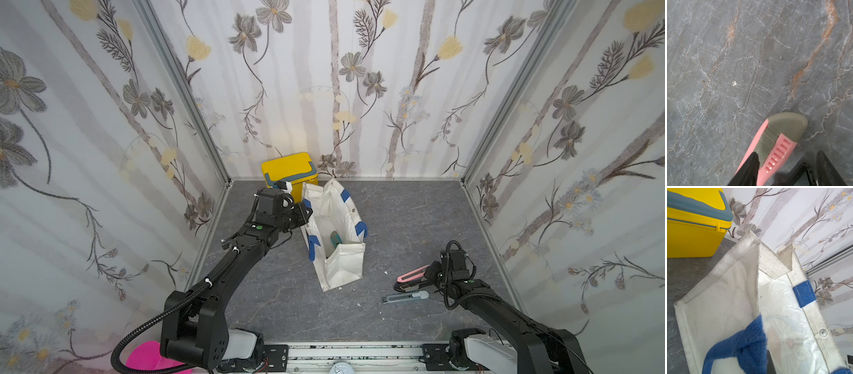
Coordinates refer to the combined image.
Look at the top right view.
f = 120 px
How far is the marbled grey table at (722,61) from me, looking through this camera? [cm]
Close to 16.2 cm.

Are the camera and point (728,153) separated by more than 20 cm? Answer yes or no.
no

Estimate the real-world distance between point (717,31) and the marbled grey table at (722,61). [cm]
Straight line: 3.9 cm.

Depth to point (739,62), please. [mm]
147 mm.

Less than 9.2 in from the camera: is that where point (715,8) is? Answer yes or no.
yes

